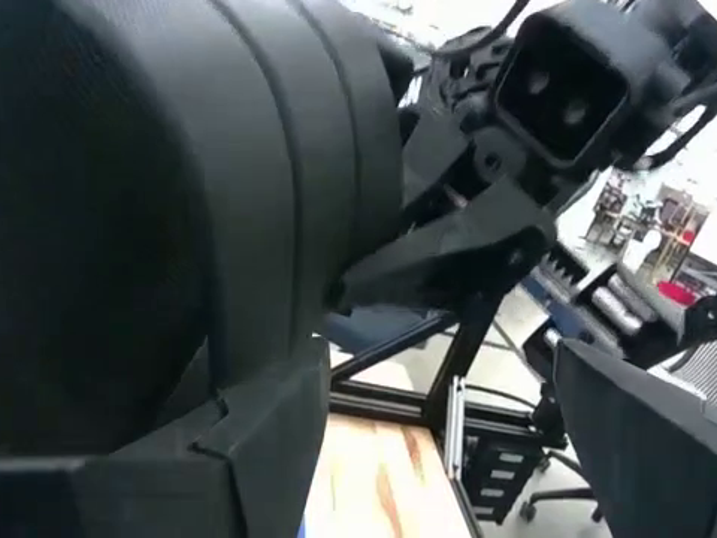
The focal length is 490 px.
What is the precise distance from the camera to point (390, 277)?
0.145 m

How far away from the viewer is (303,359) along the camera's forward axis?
9.2 cm

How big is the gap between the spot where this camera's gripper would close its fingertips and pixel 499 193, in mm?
81

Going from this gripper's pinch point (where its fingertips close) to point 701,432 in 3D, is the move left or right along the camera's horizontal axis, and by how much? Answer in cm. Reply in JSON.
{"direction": "right", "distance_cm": 2.6}

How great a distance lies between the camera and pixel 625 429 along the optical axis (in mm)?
75

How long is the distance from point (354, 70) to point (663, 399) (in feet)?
0.345

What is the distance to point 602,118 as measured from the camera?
0.550 ft

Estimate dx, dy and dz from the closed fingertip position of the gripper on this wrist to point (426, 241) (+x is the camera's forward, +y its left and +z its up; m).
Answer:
(0.042, -0.002, 0.029)

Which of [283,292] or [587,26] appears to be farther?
[587,26]

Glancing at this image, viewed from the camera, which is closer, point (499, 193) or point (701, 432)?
point (701, 432)

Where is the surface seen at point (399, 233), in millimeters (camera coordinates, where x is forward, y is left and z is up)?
(150, -13, 11)

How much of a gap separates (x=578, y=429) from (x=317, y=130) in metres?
0.086

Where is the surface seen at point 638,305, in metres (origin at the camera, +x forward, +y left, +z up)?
(0.179, -0.109, -0.014)

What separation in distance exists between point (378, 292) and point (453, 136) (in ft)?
0.234

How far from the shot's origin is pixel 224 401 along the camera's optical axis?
75 millimetres

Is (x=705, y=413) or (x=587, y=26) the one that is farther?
(x=587, y=26)

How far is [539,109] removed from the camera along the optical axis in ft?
0.585

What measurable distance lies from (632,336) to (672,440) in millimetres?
133

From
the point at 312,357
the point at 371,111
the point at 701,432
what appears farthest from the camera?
the point at 371,111

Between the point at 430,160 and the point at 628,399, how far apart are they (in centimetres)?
11.6

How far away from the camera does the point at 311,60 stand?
0.117 m

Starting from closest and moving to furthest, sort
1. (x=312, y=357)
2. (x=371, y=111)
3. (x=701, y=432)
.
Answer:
(x=701, y=432) < (x=312, y=357) < (x=371, y=111)

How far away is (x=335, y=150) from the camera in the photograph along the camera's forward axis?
121 mm

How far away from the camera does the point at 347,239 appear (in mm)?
134

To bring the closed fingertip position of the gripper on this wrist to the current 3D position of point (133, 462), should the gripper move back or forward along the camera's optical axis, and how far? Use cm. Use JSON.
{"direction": "back", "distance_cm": 6.7}

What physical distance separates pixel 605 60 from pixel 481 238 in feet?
0.246

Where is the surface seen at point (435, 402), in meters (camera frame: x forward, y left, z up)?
(0.731, -0.119, -0.205)
